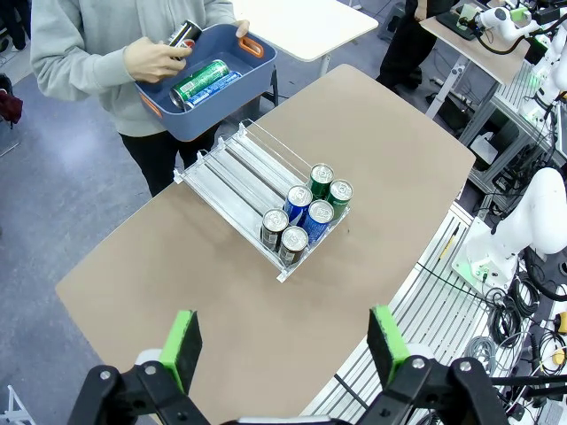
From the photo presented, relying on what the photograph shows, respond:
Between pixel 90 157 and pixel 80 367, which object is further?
pixel 90 157

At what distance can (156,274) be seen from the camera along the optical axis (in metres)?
0.671

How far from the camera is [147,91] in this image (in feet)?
2.012

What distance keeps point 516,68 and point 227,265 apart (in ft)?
6.363

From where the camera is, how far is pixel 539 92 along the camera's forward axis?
1.258 metres

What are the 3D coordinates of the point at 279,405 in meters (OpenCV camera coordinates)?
(-0.011, 0.392, 0.576)

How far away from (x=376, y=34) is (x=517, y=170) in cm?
199.9

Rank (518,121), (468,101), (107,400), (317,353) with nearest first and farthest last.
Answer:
(107,400) < (317,353) < (518,121) < (468,101)

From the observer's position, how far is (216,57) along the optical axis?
2.345 feet

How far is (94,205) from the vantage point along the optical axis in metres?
1.642

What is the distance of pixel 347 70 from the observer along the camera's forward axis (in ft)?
3.512

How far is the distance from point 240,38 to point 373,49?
8.431ft

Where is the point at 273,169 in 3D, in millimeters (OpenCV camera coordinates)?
(-30, -119, 825)

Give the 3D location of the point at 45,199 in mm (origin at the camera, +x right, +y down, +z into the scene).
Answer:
(-1505, -99, 1608)

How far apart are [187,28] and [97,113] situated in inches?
71.32

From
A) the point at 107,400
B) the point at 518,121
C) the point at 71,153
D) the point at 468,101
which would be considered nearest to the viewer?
the point at 107,400

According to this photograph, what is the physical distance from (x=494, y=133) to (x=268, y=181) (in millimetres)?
2005

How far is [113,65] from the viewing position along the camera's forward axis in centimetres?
50.4

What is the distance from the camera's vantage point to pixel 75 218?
5.218 ft

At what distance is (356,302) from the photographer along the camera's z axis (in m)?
0.698

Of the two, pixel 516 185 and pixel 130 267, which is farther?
pixel 516 185

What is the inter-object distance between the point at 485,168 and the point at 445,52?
73.45 inches

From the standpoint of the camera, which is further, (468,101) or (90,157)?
(468,101)
